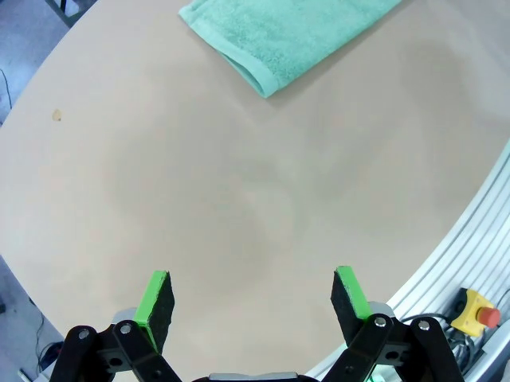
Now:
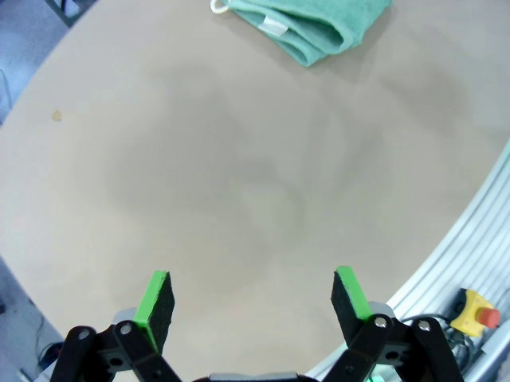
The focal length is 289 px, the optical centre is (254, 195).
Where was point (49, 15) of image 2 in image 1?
[49, 15]
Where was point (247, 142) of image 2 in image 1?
[247, 141]
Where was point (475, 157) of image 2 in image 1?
[475, 156]
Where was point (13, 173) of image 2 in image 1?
[13, 173]
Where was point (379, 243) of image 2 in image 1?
[379, 243]
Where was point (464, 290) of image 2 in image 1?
[465, 290]
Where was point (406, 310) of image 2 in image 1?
[405, 310]
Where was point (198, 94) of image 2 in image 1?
[198, 93]
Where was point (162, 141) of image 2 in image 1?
[161, 140]
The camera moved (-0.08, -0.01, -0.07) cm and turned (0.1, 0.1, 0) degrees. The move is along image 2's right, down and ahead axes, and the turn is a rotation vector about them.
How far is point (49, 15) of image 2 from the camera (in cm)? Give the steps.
Same point in image 1: (49, 15)
Lens distortion: too large to triangulate
Depth by eye ~ 115.5 cm
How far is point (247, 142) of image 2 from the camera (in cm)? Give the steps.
Same point in image 1: (247, 141)
Lens distortion: small
Without the rotation = (247, 141) rotated by (-0.1, -0.1, 0) degrees = (246, 142)
Disparity in x = 246 - 247 = -1 px, too small to triangulate
Depth by eye ~ 32.3 cm
